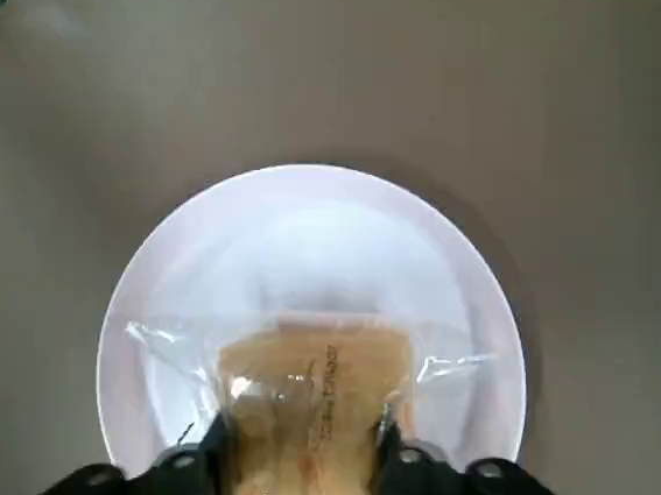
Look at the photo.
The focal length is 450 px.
Could you estimate how far the white plate at <310, 230> is from the camera?
(A) 11 cm (B) 5 cm (C) 21 cm
Answer:
C
Give me the depth of the surface at <269, 230>.
(A) 21 cm (B) 45 cm
Answer:
A
I'd like to know which is nearer the camera: the surface at <437, 438> or the surface at <27, 330>.
(A) the surface at <27, 330> (B) the surface at <437, 438>
Answer:
B
